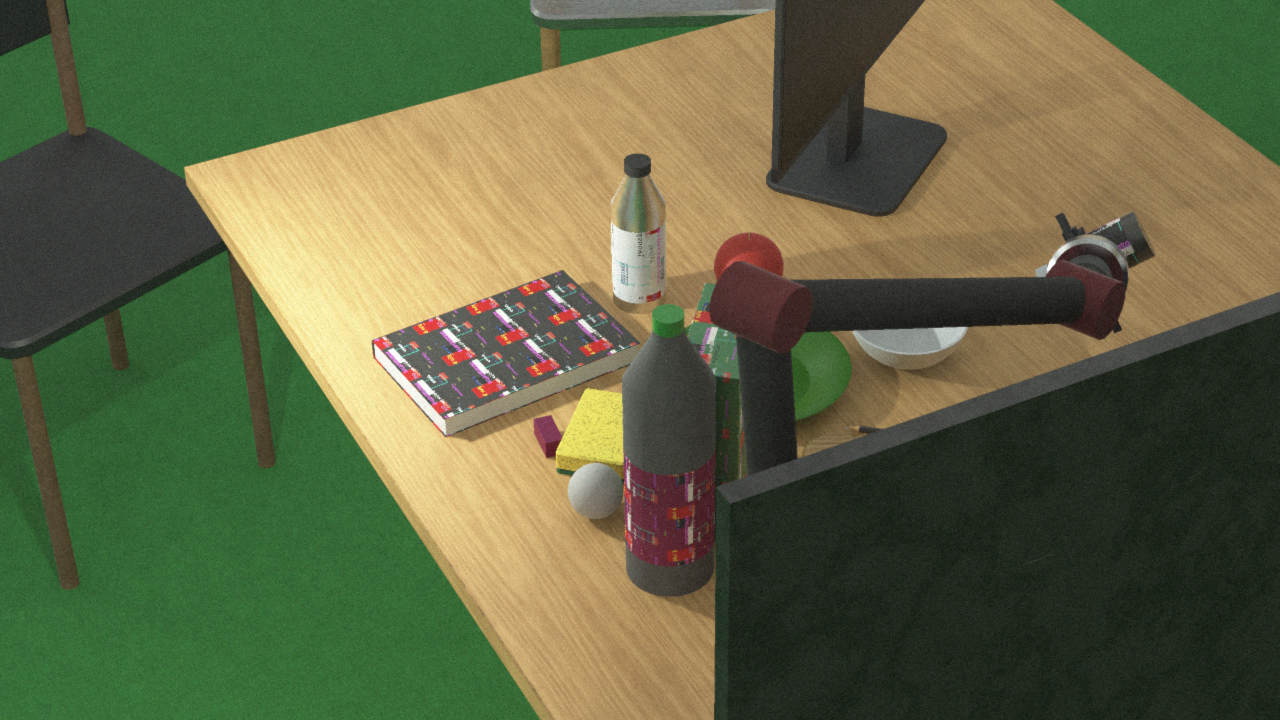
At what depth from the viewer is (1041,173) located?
2903 millimetres

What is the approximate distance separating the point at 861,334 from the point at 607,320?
283 millimetres

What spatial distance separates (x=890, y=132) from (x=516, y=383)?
2.269ft

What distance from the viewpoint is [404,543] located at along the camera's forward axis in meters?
3.585

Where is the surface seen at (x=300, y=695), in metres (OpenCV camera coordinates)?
(-0.480, 0.474, 3.332)

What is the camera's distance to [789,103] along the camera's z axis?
2632 millimetres

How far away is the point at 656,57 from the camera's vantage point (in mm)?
3141

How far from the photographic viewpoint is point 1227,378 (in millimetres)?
1791

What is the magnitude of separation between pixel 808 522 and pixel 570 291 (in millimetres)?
1055

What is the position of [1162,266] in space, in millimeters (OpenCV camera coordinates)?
(608, -109, 2742)

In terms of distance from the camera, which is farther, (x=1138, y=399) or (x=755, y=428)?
(x=755, y=428)

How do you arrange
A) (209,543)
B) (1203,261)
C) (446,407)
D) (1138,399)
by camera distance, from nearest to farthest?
(1138,399), (446,407), (1203,261), (209,543)

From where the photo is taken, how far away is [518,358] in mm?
2576

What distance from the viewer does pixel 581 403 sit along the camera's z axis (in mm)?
2506

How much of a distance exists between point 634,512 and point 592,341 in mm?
379

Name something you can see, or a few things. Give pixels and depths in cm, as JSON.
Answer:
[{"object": "ball", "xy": [595, 491], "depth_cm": 236.3}, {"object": "monitor", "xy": [831, 89], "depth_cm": 275.3}]

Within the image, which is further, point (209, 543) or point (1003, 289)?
point (209, 543)

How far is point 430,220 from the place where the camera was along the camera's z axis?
111.74 inches
